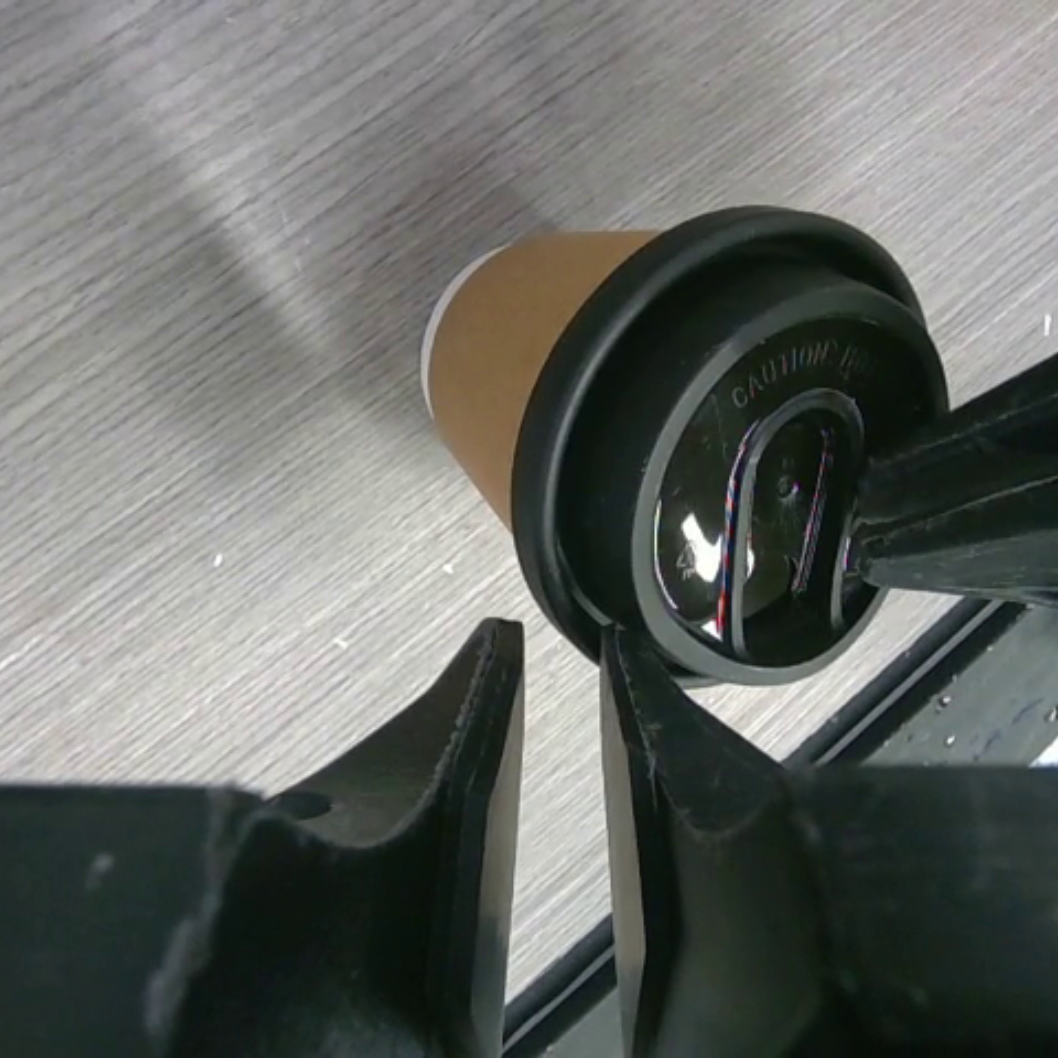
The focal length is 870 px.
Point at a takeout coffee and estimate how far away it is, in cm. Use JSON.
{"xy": [666, 402], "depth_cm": 12.6}
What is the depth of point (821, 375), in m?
0.139
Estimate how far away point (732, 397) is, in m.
0.132
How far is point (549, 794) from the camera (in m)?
0.293
